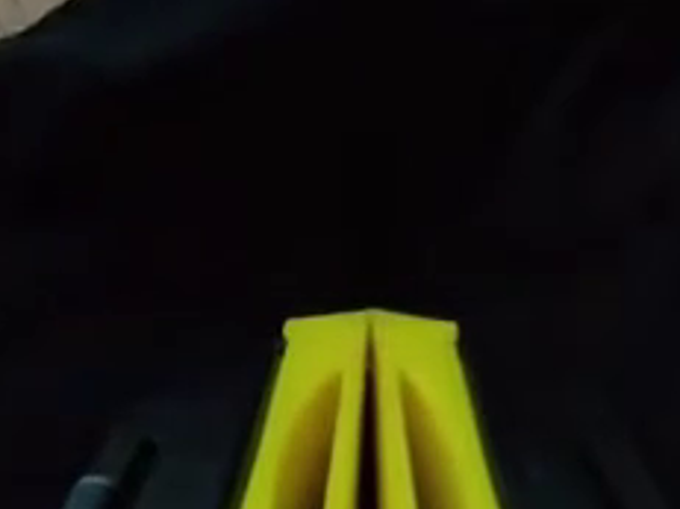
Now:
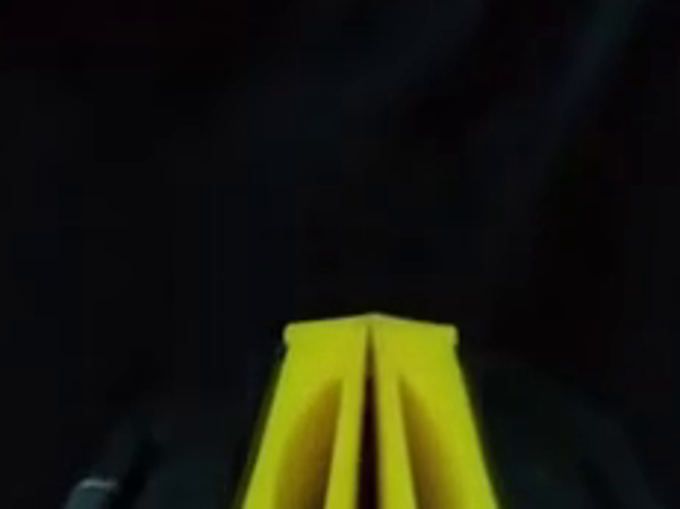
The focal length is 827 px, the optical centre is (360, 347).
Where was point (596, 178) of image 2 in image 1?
out of view
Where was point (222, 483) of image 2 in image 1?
on the gripper
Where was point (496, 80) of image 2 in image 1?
out of view
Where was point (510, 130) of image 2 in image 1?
out of view
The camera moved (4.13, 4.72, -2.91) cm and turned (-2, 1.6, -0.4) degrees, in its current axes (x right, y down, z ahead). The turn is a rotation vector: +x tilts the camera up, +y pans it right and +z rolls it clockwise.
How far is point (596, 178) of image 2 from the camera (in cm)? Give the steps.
In image 1: out of view, so can't triangulate
Estimated depth ≈ 21.2 cm
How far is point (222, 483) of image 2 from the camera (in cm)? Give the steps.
In image 1: it moves with the camera, so can't triangulate
Estimated depth ≈ 9.1 cm
